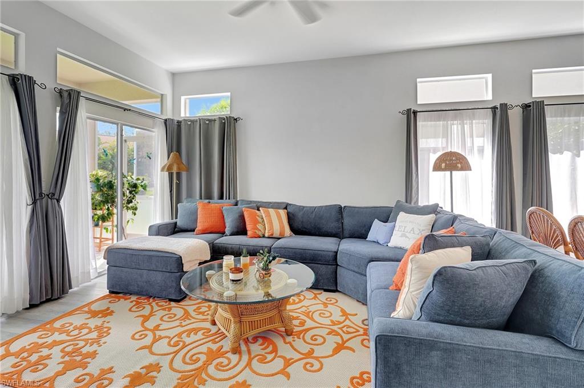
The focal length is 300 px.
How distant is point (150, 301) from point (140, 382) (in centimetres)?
125

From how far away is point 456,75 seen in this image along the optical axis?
157 inches

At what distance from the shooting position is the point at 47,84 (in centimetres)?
302

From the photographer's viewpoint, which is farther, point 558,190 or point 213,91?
point 213,91

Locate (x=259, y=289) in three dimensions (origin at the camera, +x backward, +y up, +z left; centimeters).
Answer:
(-212, -67, 23)

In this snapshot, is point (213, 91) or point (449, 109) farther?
point (213, 91)

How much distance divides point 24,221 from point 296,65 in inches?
148

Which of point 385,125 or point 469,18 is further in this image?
point 385,125

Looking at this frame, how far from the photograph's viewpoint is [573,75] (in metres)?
3.78

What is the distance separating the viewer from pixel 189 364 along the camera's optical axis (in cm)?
190

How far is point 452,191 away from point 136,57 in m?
4.68

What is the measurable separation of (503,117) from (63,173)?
200 inches

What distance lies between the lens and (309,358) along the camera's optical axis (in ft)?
6.45

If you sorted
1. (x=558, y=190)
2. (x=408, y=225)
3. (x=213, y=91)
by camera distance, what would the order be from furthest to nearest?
(x=213, y=91) > (x=558, y=190) > (x=408, y=225)

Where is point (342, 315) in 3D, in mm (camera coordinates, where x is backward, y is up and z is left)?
(-2592, -1050, -436)

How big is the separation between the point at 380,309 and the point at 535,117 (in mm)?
3556

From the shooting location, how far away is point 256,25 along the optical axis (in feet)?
11.2

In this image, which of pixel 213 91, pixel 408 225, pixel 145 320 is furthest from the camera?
pixel 213 91

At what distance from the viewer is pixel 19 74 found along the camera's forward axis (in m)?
2.66

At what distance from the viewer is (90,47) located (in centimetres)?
351

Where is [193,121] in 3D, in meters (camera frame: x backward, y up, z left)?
(-4.78, 1.15, 1.58)

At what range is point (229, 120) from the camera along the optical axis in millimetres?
4613

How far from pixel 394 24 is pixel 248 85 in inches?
88.7
